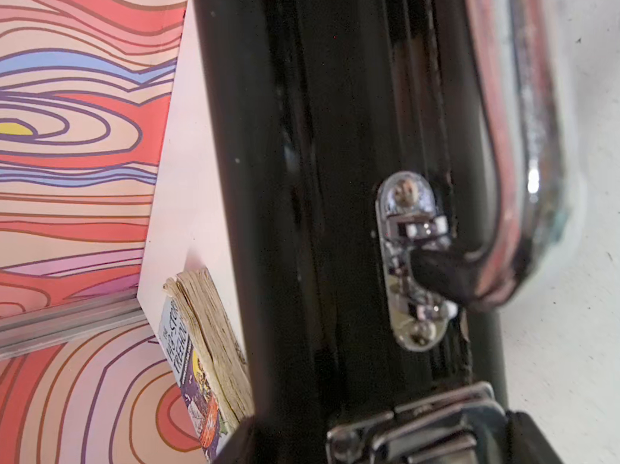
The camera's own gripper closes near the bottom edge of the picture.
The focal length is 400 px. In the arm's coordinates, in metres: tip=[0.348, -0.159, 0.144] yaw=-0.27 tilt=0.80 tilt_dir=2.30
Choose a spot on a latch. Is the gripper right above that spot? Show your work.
Latch: at (418, 463)
Going straight down, the gripper lands at: (370, 444)
Gap right in the image ≈ 0.019 m
Gap up in the image ≈ 0.007 m (measured parallel to the ground, though from here the point appears below the landing spot)
Image right, in the arm's axes = (cos(yaw), sin(yaw)) = (cos(-0.27), sin(-0.27)) = (0.964, -0.267)
Image up, in the arm's axes = (-sin(yaw), cos(yaw)) = (0.267, 0.964)
Move = gap right × image right + gap up × image up = 0.019 × (0.964, -0.267) + 0.007 × (0.267, 0.964) = (0.020, 0.002) m
Target = tip + move = (0.348, -0.159) + (0.020, 0.002) = (0.368, -0.157) m
Distance to move = √(0.020² + 0.002²) = 0.02010 m
Lined up (within 0.02 m)? 0.02010 ≥ 0.02, so no
